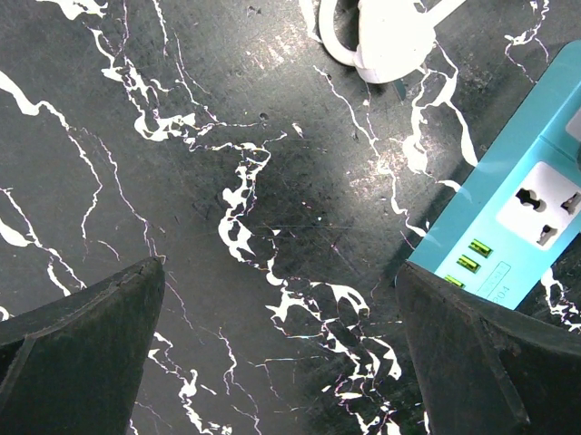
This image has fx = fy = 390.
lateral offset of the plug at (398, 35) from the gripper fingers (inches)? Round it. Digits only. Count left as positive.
-2
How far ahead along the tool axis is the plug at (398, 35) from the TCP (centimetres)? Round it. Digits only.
7
